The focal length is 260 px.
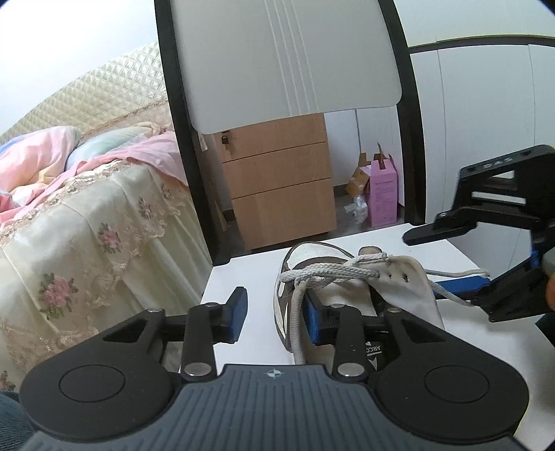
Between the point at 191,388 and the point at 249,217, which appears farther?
the point at 249,217

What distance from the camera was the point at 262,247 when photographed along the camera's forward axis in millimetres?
1123

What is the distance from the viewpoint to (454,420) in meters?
0.034

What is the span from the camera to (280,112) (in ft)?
1.030

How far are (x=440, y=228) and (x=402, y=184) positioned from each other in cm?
100.0

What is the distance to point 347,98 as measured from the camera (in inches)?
12.02

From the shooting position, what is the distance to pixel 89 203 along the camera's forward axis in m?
0.351

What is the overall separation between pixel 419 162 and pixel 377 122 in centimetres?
90.9

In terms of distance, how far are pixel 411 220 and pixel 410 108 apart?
178mm

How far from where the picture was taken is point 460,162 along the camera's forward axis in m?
0.622

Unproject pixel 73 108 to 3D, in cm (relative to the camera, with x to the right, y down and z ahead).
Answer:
(-103.6, -64.5, 93.0)

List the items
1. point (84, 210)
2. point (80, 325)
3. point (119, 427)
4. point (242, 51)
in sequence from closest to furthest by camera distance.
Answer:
point (119, 427) < point (80, 325) < point (242, 51) < point (84, 210)

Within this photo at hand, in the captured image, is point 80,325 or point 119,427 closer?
point 119,427

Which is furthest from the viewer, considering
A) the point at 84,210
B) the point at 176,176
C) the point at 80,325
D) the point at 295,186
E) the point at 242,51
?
the point at 295,186

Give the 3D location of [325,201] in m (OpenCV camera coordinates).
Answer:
(0.210, -0.126, 1.027)

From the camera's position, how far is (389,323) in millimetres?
81

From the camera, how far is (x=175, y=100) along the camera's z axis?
295 millimetres

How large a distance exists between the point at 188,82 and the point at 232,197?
68.9 cm

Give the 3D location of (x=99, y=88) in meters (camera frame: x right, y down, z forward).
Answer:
(-0.863, -0.714, 0.926)

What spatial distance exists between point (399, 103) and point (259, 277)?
1.052 feet

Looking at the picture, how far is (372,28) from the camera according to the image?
0.859 feet

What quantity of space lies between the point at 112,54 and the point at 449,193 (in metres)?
1.692

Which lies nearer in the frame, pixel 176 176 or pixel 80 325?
pixel 80 325
